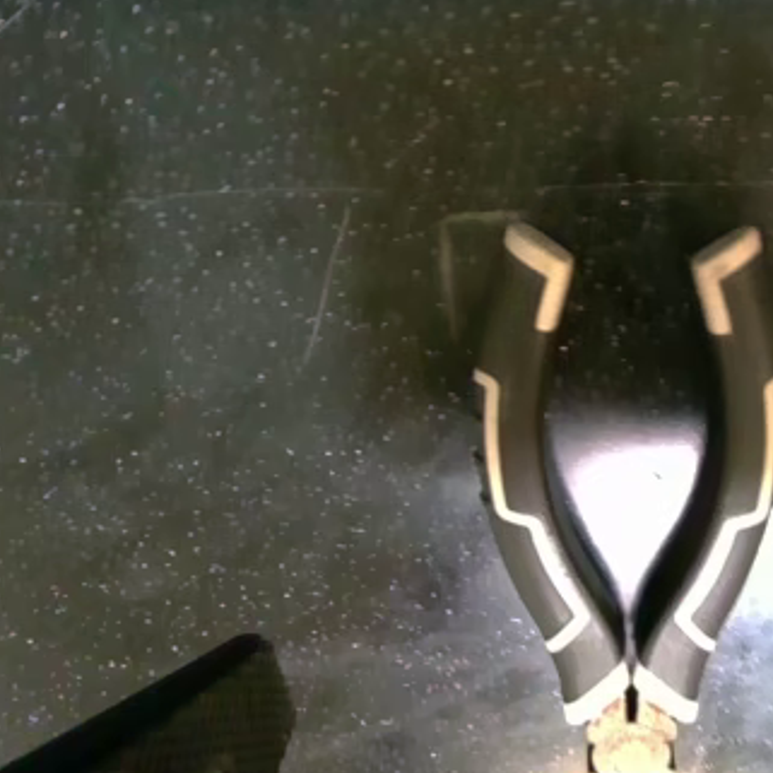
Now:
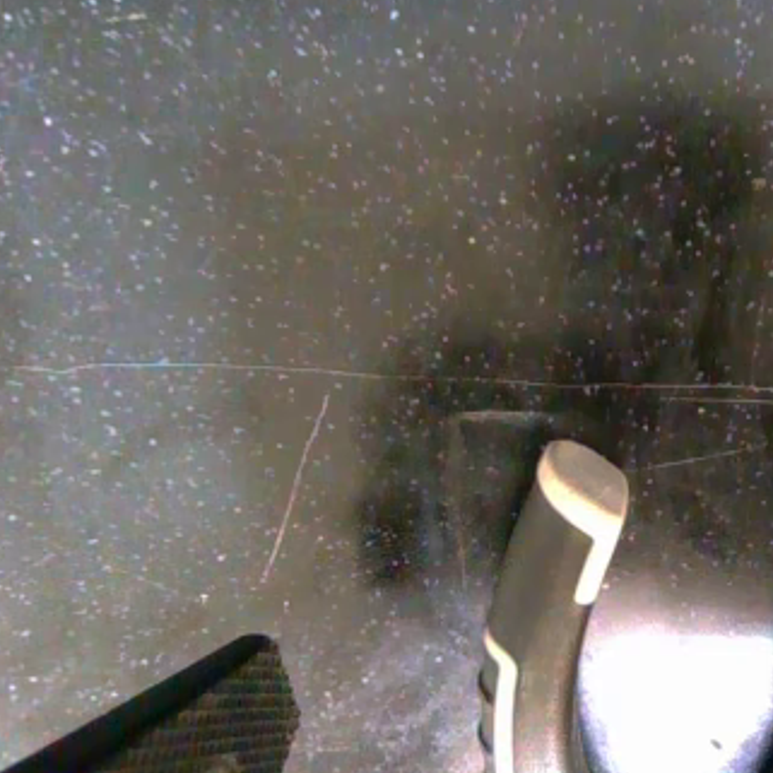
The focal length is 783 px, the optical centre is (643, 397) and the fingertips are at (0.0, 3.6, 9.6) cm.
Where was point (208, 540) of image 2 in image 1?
[263, 330]
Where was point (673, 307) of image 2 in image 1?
[596, 123]
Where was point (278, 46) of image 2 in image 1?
out of view
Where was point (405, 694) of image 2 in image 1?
[418, 448]
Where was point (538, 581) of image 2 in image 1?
[510, 317]
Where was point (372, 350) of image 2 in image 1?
[379, 170]
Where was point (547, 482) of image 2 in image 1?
[510, 241]
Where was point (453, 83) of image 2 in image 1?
out of view
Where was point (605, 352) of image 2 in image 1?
[551, 161]
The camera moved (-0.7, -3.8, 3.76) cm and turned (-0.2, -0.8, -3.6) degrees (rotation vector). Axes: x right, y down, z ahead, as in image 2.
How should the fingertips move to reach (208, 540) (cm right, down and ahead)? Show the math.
In image 1: (263, 330)
Lens distortion: small
Corrected for the turn = (263, 330) rotated by (0.2, 0.8, 3.6) degrees = (281, 304)
Parallax in y = 304 - 540 = -236 px
Pixels from centre = 304 - 397 = -93 px
Depth = (focal length * move down - pixels from centre * move ahead) / parallax = (783 * (-3.8) - (-93) * 3.76) / (-236) = (-2975.4 - (-349.68)) / (-236) = -2625.72 / (-236) = 11.1 cm
Right of the camera = (x - centre x) * depth / focal length = (208 - 643) * 11.1 / 783 = -6.2 cm
Down from the camera = (y - centre y) * depth / focal length = (540 - 397) * 11.1 / 783 = 2.0 cm
From the fingertips = (right, down, depth) - fingertips = (-6.2, 2.0, 11.1) - (0.0, 3.6, 9.6) = (-6.2, -1.6, 1.5) cm
Between the fingers? no
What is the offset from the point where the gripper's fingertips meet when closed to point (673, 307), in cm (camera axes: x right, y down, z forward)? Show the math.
In image 1: (596, 123)
Lens distortion: small
Corrected for the turn = (596, 123) rotated by (0.2, 0.8, 3.6) degrees = (624, 118)
Parallax in y = 118 - 307 = -189 px
Pixels from centre = 118 - 397 = -279 px
Depth = (focal length * move down - pixels from centre * move ahead) / parallax = (783 * (-3.8) - (-279) * 3.76) / (-189) = (-2975.4 - (-1049.04)) / (-189) = -1926.36 / (-189) = 10.2 cm
Right of the camera = (x - centre x) * depth / focal length = (673 - 643) * 10.2 / 783 = 0.4 cm
Down from the camera = (y - centre y) * depth / focal length = (307 - 397) * 10.2 / 783 = -1.2 cm
From the fingertips = (right, down, depth) - fingertips = (0.4, -1.2, 10.2) - (0.0, 3.6, 9.6) = (0.4, -4.8, 0.6) cm
Between the fingers? no
